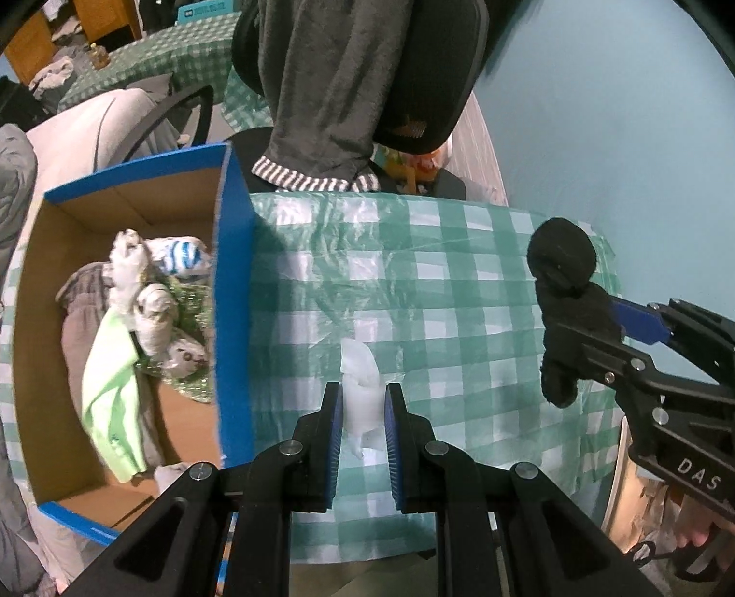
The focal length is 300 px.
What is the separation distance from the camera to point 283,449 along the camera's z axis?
2.93 inches

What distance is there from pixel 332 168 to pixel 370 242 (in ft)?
1.04

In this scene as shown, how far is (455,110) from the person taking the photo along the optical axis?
0.37m

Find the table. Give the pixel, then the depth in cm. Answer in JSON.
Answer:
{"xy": [459, 288], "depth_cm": 30.3}

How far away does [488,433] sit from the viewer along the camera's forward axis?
272 mm

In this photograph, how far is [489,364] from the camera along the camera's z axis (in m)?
0.29

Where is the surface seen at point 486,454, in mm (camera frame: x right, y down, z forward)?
(128, 164, 266)

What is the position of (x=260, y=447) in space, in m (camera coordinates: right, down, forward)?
(-0.098, 0.136, 0.234)

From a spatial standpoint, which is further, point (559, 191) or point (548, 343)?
point (559, 191)

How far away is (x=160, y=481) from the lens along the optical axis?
172 millimetres

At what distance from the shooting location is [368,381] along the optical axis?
0.12m

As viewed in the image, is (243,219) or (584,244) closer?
(584,244)

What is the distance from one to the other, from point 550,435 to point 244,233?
0.40m

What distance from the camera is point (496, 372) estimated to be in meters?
0.29

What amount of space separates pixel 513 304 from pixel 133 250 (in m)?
0.38

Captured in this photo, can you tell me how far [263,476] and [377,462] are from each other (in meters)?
0.22

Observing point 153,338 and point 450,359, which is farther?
point 450,359

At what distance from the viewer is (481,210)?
1.086 ft

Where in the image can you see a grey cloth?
[80,327]
